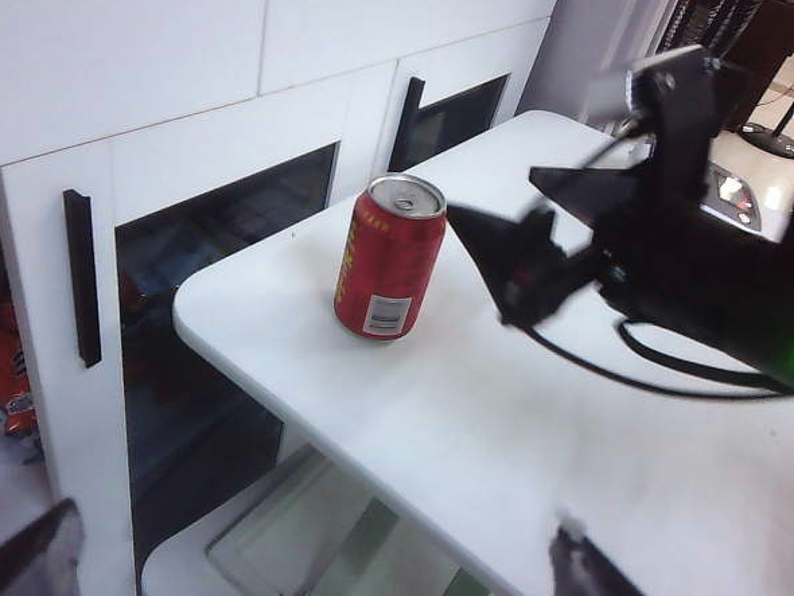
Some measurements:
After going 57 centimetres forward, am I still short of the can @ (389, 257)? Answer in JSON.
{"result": false}
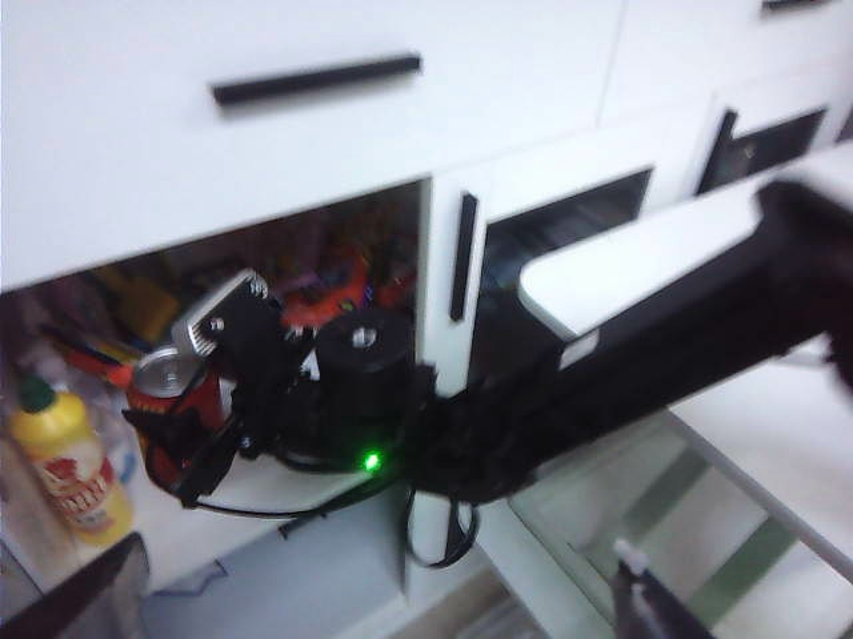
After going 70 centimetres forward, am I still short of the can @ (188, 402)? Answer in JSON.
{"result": false}
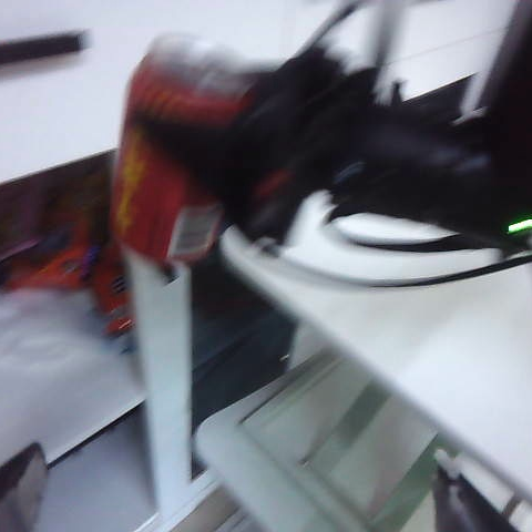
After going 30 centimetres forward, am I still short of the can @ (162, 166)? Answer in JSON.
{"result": false}
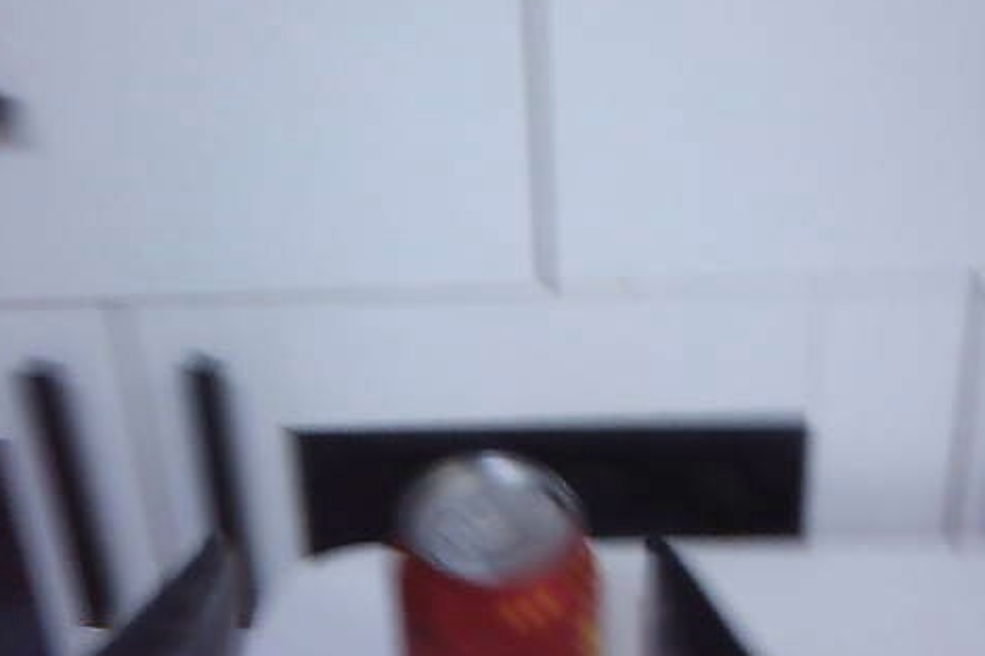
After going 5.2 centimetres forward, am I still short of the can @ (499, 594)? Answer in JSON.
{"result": true}
